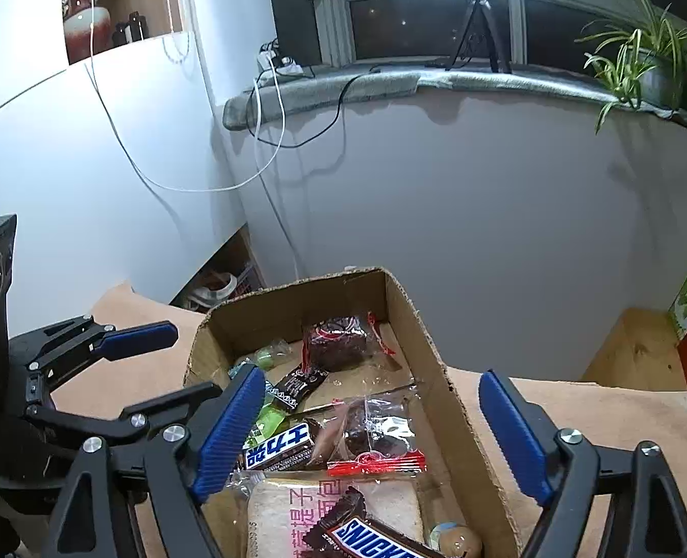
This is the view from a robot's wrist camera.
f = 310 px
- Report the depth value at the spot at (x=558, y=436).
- about 6 cm
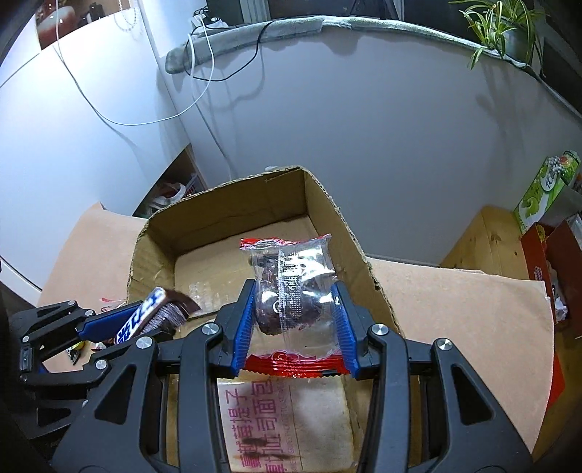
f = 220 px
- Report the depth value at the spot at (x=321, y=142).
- about 54 cm
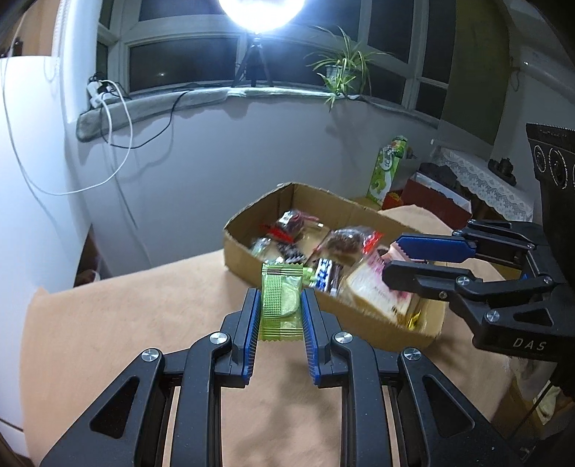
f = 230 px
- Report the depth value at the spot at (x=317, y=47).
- about 114 cm
